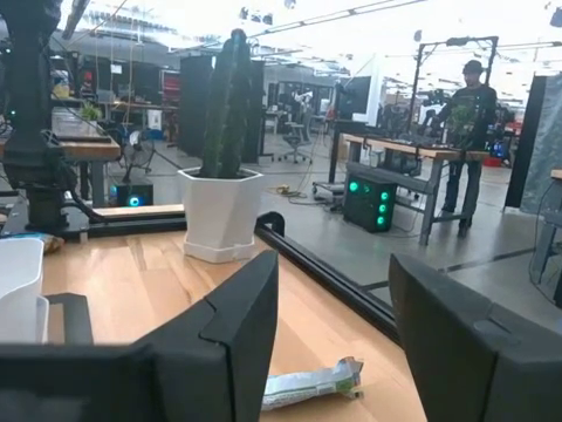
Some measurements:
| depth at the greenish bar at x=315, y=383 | 33.8 centimetres |
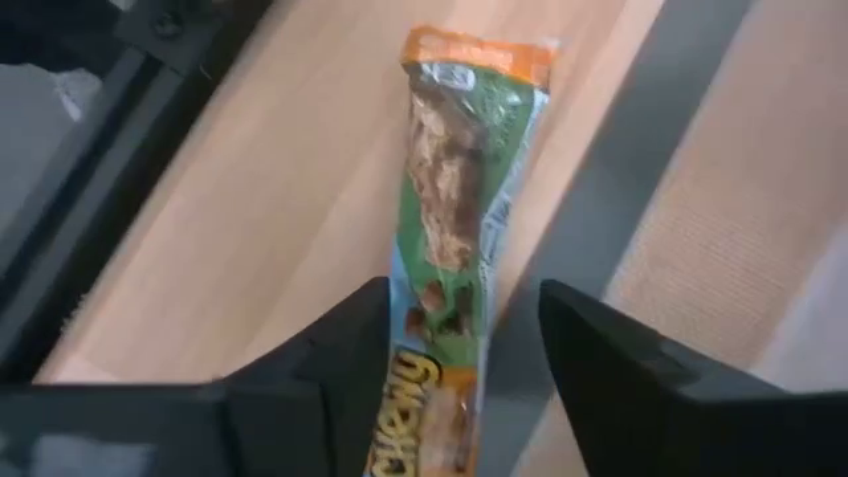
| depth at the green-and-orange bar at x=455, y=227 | 9.2 centimetres |
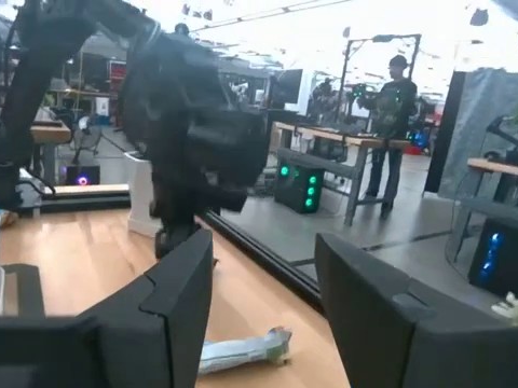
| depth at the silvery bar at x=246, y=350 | 33.7 centimetres |
